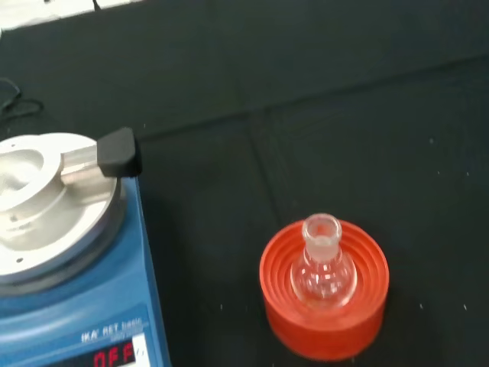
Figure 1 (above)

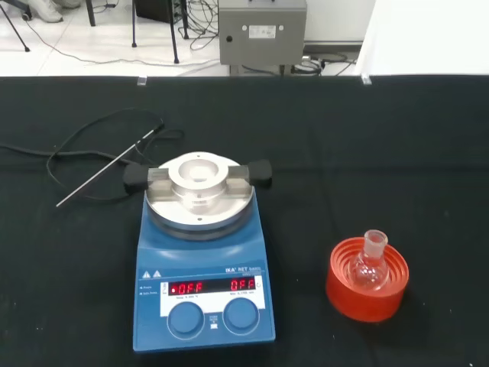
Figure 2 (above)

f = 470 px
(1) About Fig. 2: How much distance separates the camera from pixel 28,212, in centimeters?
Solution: roughly 70.2 cm
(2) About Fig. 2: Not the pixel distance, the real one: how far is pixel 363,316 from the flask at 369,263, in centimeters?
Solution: roughly 6.4 cm
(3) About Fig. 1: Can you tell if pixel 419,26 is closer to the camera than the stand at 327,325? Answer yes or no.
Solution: no
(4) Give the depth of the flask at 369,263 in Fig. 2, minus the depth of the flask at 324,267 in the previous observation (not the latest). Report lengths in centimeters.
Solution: 23.6 cm
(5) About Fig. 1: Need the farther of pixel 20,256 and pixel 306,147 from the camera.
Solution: pixel 306,147
